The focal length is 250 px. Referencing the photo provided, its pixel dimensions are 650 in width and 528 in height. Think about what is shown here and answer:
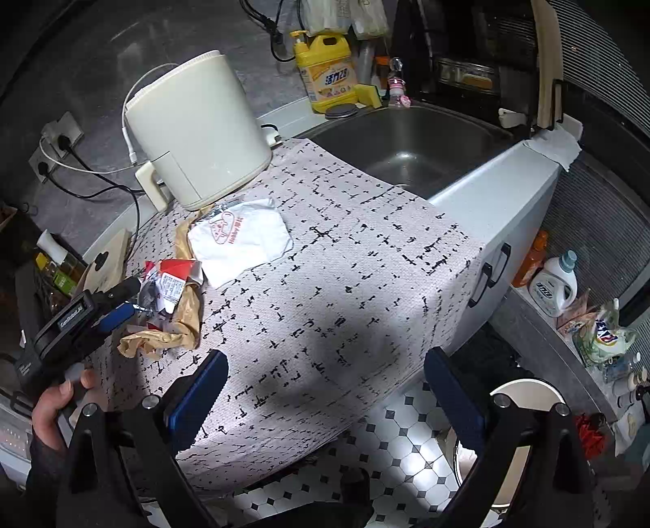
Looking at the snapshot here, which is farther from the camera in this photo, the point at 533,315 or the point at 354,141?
the point at 533,315

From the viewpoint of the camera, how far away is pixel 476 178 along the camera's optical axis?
0.275 metres

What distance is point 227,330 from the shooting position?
0.245 meters

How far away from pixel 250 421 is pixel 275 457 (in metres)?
0.207

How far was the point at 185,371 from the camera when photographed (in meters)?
0.228

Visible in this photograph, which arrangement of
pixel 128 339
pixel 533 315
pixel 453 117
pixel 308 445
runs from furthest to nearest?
pixel 533 315 → pixel 453 117 → pixel 308 445 → pixel 128 339

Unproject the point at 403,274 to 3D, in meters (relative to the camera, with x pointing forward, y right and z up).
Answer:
(0.226, 0.073, 0.004)

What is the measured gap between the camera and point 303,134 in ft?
1.581

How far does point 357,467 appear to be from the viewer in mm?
810

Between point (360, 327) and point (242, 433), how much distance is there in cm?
15.2

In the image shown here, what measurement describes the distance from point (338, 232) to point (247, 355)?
16.3cm

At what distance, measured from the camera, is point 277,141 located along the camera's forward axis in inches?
17.51

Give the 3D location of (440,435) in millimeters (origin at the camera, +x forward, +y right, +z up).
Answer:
(787, 467, -634)

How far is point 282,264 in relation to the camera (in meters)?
0.276

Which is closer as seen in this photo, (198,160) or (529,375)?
(198,160)

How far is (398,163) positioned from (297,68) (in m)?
0.370

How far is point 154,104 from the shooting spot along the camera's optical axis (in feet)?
0.749

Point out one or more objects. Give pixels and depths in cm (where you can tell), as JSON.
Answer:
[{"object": "yellow detergent bottle", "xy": [325, 73], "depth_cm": 44.8}, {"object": "round bin", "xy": [530, 394]}, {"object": "steel sink", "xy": [406, 150], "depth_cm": 55.1}]
